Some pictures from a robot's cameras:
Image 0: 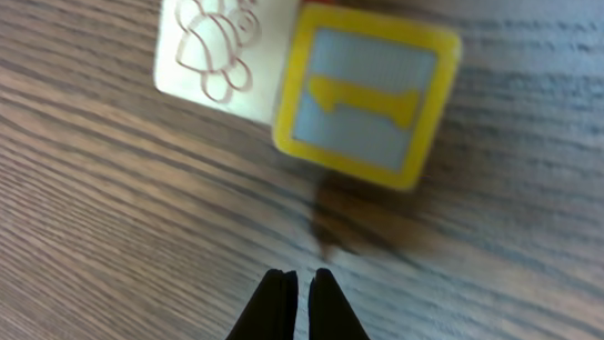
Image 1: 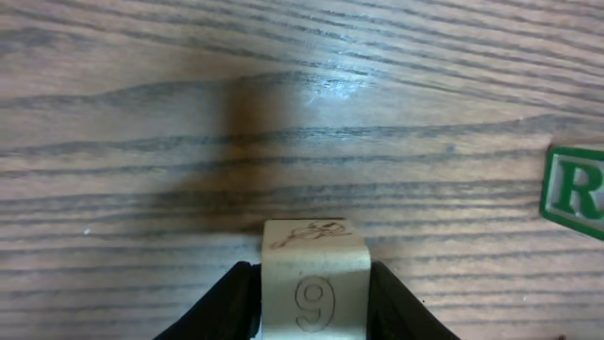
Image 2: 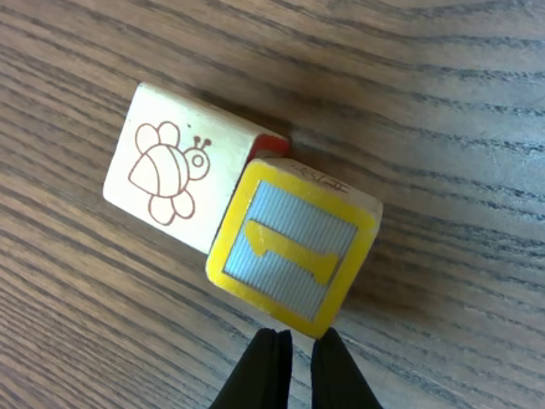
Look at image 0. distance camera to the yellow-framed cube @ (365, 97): 0.068 metres.
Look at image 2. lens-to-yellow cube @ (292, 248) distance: 0.081 metres.
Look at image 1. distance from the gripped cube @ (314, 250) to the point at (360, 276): 0.015 metres.
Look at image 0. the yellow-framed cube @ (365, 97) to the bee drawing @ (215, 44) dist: 0.033 metres.
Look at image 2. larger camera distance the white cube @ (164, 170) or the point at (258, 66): The point at (258, 66).
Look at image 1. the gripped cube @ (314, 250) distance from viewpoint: 0.087 metres.
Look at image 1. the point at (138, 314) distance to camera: 0.113 metres.
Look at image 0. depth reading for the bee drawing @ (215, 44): 0.074 metres.
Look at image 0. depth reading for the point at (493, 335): 0.103 metres.
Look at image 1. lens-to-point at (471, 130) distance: 0.114 metres.
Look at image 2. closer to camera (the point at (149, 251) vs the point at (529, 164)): The point at (529, 164).
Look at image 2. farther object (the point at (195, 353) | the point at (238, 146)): The point at (195, 353).
